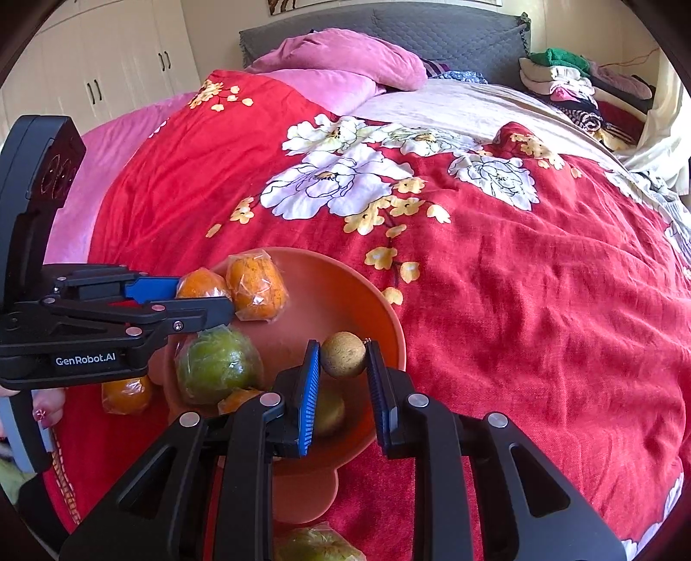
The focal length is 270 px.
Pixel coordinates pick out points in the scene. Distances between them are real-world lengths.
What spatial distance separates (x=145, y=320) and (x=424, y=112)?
25.02 inches

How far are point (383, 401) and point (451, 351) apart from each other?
0.234 ft

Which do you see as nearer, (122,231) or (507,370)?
(507,370)

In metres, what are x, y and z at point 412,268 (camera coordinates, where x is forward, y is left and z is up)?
(0.166, -0.045, 0.010)

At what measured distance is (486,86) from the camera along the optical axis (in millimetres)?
952

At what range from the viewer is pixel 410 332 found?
5.59 inches

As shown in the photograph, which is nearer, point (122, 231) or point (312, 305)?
point (312, 305)

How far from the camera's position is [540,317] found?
12.4cm

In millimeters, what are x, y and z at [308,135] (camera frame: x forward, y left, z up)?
(369, 53, 234)

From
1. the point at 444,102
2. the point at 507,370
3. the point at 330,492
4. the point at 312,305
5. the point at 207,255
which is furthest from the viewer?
the point at 444,102

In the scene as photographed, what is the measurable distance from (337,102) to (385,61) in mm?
374

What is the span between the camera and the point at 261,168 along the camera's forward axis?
320 millimetres

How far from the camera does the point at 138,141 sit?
0.849ft

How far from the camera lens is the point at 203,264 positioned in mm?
198

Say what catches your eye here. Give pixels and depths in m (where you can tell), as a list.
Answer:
- small brown round fruit (343, 355): 0.107 m
- wrapped green fruit (318, 546)
- orange-pink bowl (391, 317): 0.127 m

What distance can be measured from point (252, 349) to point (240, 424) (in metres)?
0.07

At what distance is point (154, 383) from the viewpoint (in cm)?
13.5

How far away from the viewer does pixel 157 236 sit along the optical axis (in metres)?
0.26
